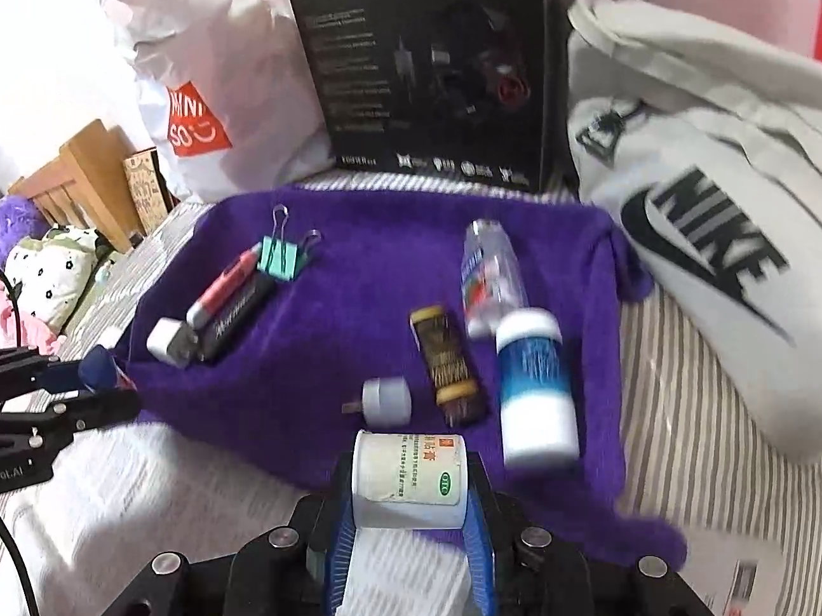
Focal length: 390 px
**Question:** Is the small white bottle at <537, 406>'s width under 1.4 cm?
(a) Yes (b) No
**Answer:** b

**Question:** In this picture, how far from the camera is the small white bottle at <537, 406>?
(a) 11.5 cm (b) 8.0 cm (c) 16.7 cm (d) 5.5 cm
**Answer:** c

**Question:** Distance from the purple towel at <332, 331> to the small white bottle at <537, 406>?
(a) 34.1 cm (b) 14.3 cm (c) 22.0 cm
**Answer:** b

